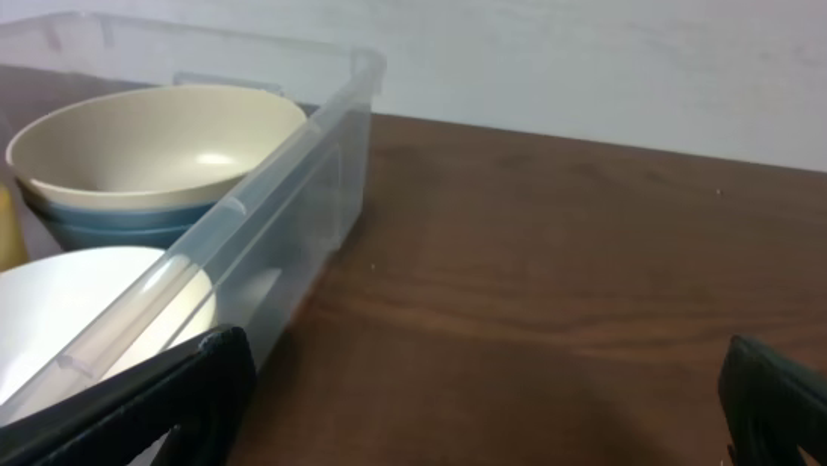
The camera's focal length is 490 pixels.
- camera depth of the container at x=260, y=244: 228 millimeters
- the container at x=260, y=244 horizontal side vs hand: left
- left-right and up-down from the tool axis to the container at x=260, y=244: 103 millimeters to the left, then 46 millimeters down
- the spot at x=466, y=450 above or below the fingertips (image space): below
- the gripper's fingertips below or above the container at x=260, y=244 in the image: below
